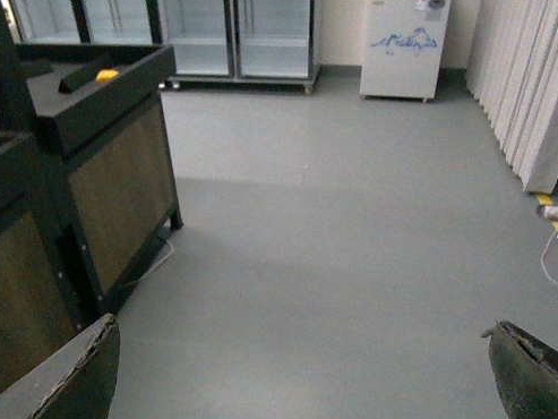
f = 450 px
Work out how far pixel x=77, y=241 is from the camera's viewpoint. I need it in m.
1.091 metres
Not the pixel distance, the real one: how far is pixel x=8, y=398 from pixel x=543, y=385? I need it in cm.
9.3 centimetres
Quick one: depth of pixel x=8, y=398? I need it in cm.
6.9 centimetres
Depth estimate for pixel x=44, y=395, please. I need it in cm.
7.0 centimetres
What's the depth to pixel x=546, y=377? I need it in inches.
3.2 inches
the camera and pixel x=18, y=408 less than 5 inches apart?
Yes
